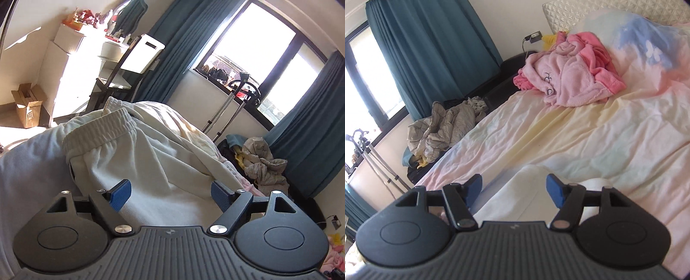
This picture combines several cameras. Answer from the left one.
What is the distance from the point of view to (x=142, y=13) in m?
1.246

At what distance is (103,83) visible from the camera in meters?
1.217

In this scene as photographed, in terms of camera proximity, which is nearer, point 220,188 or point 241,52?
point 220,188

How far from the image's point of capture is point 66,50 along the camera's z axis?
2.454ft

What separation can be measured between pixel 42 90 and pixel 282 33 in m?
2.641

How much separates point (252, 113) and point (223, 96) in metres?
0.407

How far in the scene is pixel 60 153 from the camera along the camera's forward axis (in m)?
0.237

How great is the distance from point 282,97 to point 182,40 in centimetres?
136.6

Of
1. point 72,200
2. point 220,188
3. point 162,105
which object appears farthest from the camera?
point 162,105

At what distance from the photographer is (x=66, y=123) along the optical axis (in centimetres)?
29.6

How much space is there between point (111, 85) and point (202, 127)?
3.608 feet

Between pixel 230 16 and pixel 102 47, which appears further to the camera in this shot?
pixel 230 16

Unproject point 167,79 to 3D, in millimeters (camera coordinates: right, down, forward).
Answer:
(-38, -751, 1767)

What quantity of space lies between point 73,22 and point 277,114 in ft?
7.272

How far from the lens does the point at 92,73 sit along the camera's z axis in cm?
102.6

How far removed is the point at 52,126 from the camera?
1035mm

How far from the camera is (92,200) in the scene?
8.2 centimetres

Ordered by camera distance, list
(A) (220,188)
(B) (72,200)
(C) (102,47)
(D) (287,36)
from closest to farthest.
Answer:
(B) (72,200), (A) (220,188), (C) (102,47), (D) (287,36)

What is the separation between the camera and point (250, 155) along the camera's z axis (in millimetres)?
1329

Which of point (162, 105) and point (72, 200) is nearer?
point (72, 200)

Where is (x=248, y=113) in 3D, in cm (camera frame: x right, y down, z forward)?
(88.9, -34.8, 167.3)

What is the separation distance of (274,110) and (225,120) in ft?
2.172

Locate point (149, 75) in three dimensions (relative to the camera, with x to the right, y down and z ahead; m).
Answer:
(-0.256, -0.830, 1.823)
